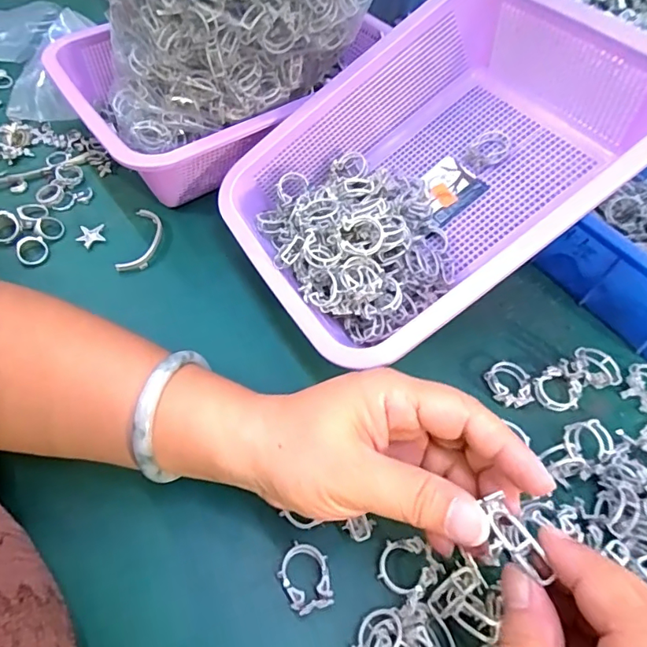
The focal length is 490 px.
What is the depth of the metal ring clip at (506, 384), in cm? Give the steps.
Edge pixels: (483, 379), (531, 379)
Actual size ≈ 3.1 cm
Apparent size = 531 - 483 = 48 px
Depth = focal length × actual size / apparent size = 490 × 3.1 / 48 = 31.6 cm
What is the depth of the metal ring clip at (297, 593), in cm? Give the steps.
Edge pixels: (303, 543), (303, 617)
Actual size ≈ 3.9 cm
Apparent size = 617 - 543 = 74 px
Depth = focal length × actual size / apparent size = 490 × 3.9 / 74 = 25.8 cm
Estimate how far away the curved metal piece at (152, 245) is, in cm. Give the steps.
Edge pixels: (153, 211), (128, 273)
Actual size ≈ 5.6 cm
Apparent size = √((153 - 128)² + (273 - 211)²) = 67 px
Depth = focal length × actual size / apparent size = 490 × 5.6 / 67 = 41.0 cm
